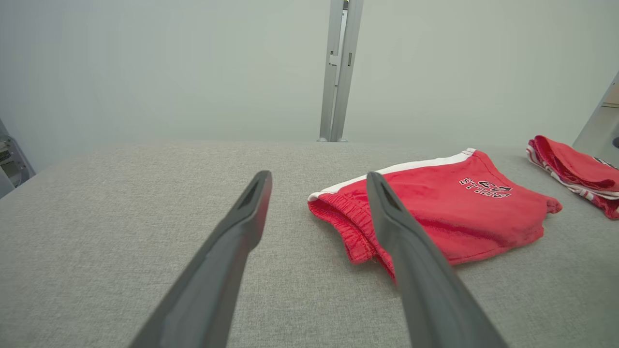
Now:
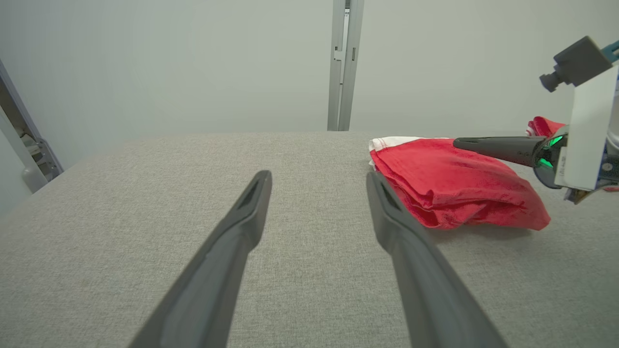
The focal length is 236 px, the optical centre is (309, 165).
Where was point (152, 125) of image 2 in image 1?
[132, 126]
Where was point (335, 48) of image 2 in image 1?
[331, 52]
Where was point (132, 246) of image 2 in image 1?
[90, 288]
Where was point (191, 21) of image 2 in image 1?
[176, 16]
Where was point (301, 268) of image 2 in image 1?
[292, 322]
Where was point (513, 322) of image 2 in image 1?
out of view
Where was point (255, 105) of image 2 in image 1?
[243, 108]
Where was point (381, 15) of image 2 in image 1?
[380, 20]
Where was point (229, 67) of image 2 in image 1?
[217, 67]
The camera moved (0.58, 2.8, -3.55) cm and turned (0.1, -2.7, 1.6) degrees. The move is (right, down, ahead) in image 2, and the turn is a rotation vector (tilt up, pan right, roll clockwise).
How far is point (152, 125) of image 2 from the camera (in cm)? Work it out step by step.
Match in image 1: (132, 126)
Lens distortion: small
With the camera's turn undone = (132, 126) rotated by (-0.1, 2.7, -1.6) degrees = (148, 132)
Parallax in y = 132 - 125 = 7 px, too small to triangulate
Depth by eye: about 77.6 cm
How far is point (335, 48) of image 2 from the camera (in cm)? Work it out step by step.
Match in image 1: (331, 52)
Lens distortion: small
With the camera's turn undone = (331, 52) rotated by (-0.1, 2.7, -1.6) degrees = (339, 51)
Parallax in x = 339 - 335 = 4 px, too small to triangulate
Depth by eye: about 68.4 cm
